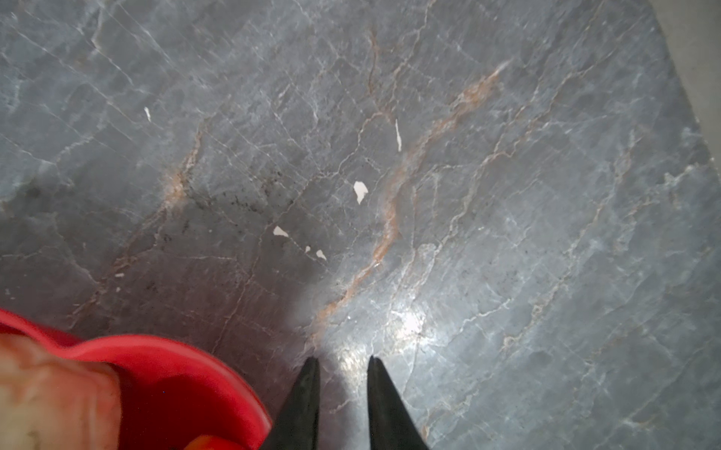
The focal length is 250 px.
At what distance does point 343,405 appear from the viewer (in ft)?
0.470

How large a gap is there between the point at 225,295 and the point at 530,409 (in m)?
0.188

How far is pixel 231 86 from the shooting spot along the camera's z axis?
5.06 inches

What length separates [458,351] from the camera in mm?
145

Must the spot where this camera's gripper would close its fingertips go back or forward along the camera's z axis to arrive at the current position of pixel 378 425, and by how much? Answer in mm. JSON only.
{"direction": "back", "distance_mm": 27}

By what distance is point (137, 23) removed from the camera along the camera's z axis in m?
0.124

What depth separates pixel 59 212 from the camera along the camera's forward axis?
12.8 centimetres

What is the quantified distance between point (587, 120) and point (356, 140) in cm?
12.9

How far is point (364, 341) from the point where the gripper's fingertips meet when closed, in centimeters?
5.0

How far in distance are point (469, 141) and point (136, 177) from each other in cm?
17.6

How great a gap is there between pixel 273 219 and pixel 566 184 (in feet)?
0.538

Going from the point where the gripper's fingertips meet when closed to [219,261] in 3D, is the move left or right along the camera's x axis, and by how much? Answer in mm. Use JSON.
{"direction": "left", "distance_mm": 66}

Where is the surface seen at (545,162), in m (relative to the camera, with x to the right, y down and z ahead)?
(0.111, -0.032, 0.140)

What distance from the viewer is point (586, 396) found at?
0.496 ft

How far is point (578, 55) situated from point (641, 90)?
0.041m

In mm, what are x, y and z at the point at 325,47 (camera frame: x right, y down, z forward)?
(-11, -86, 129)

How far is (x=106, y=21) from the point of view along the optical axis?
0.405 feet

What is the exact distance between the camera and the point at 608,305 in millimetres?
148

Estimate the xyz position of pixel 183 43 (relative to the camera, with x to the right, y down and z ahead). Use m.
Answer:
(-0.081, -0.085, 0.126)

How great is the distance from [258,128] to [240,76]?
0.025m

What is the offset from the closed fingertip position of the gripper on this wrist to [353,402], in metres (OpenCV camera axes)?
(0.005, 0.045, 0.049)

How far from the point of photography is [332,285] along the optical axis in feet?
0.454
